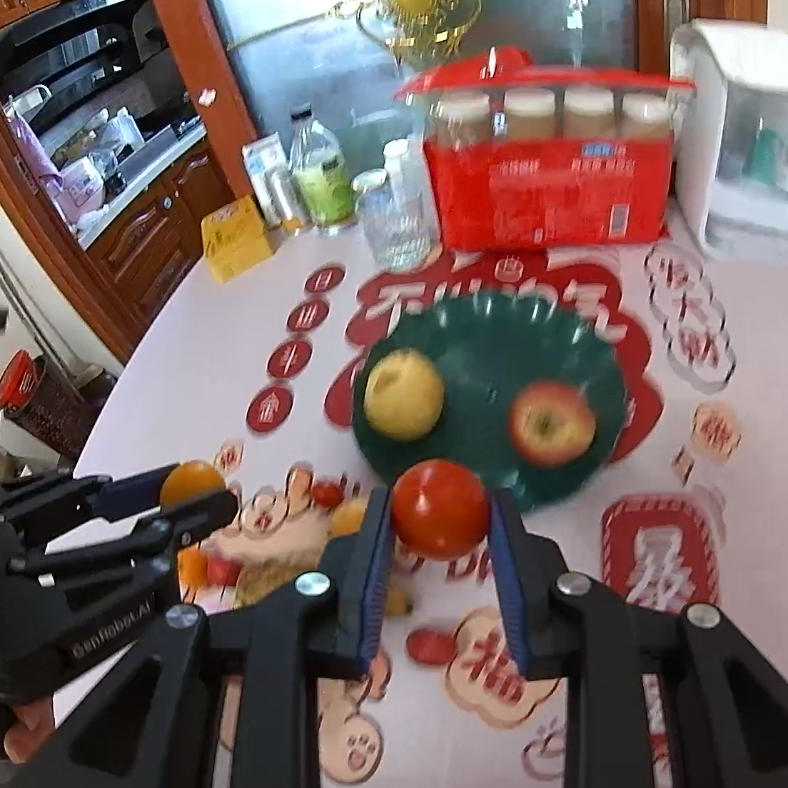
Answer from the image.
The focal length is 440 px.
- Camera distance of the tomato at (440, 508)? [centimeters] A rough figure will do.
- 11 centimeters.
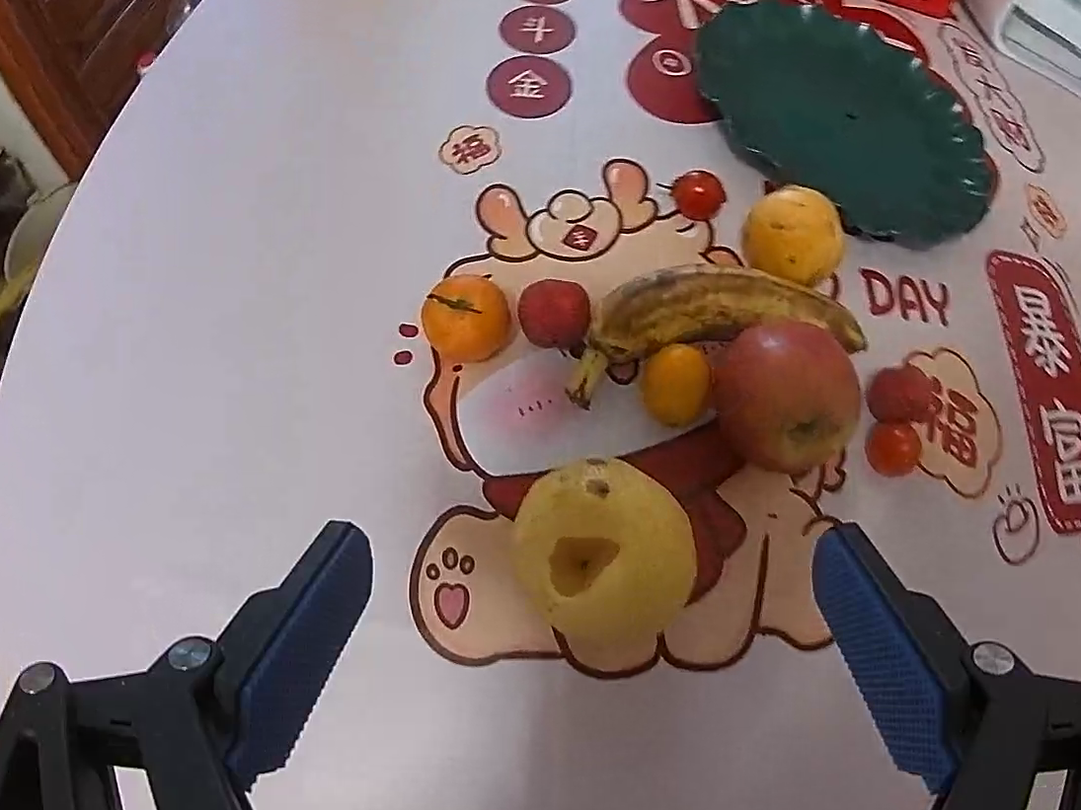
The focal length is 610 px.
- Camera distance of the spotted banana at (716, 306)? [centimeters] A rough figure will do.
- 28 centimeters.
